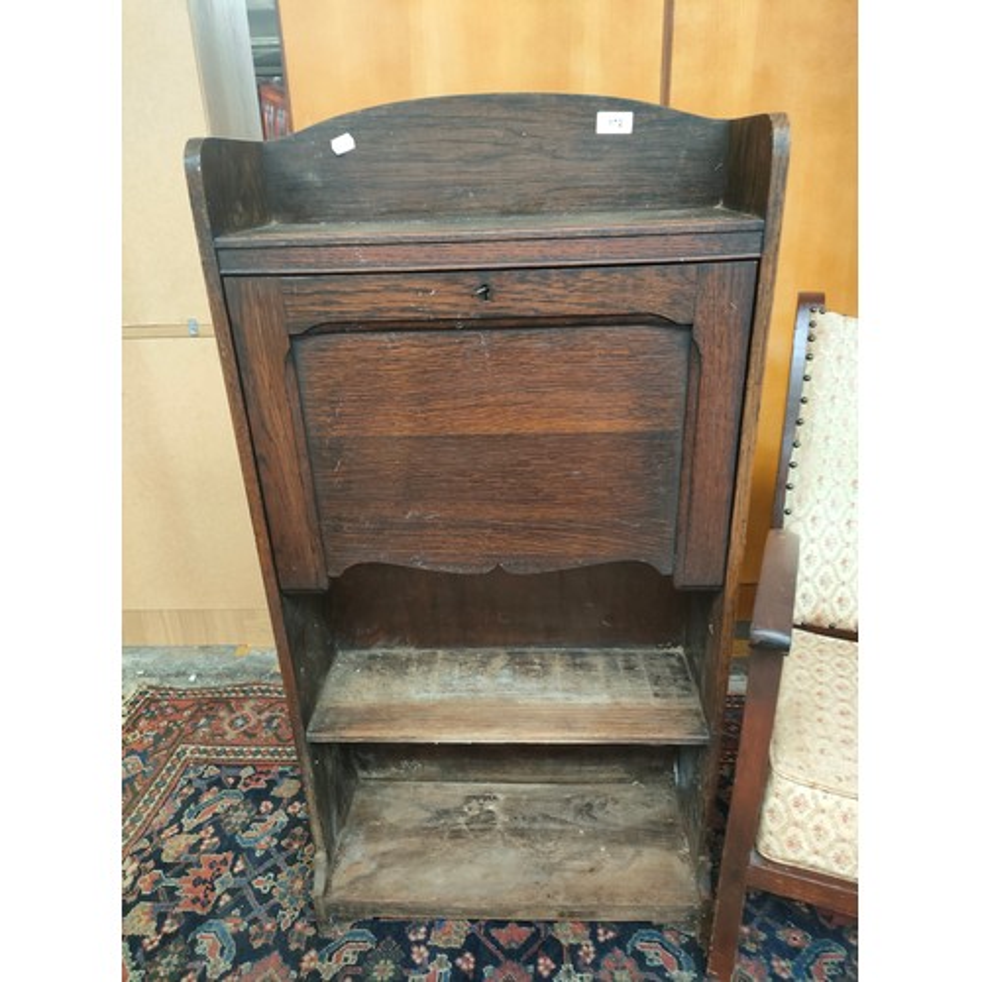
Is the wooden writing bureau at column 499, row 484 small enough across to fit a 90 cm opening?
yes

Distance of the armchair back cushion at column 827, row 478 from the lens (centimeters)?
roughly 145 cm

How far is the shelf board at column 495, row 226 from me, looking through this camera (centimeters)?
roughly 119 cm

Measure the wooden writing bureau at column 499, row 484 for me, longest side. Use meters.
roughly 1.08 m

